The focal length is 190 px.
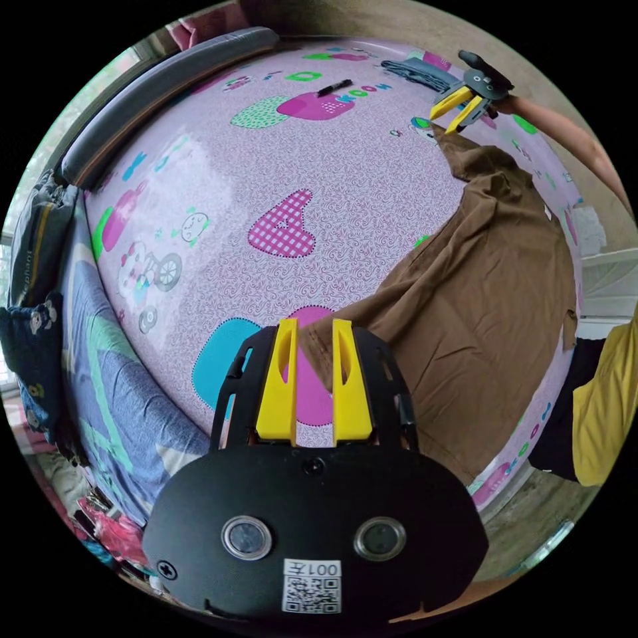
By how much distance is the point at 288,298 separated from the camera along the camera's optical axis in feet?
0.693

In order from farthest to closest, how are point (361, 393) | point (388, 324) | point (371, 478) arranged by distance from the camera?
point (388, 324) > point (361, 393) > point (371, 478)

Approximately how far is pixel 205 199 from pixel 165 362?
0.250 meters

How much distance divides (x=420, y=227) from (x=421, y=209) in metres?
0.032

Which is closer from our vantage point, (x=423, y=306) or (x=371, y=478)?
(x=371, y=478)

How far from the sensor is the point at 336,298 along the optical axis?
0.211 m

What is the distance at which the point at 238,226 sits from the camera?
0.208m

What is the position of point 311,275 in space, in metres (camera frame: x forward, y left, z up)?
(0.211, 0.012, 0.056)

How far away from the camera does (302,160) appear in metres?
0.205

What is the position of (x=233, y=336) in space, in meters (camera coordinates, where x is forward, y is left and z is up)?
(0.212, 0.108, -0.016)

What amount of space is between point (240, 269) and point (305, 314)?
99 millimetres

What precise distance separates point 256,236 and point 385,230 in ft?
0.530

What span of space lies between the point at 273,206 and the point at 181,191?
18.4 cm

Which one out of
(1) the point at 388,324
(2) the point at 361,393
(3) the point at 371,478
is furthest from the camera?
(1) the point at 388,324

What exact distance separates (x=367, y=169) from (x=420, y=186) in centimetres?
8.1

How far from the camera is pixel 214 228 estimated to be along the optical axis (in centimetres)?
20.8

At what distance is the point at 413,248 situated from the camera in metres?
0.209

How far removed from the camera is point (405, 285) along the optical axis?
7.98 inches

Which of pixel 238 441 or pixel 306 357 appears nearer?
pixel 238 441

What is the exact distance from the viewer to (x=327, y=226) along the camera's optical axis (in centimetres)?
20.9

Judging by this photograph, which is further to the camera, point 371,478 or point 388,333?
point 388,333

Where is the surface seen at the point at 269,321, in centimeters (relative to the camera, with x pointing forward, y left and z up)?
(21.2, 6.1, 0.3)

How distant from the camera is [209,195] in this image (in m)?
0.207
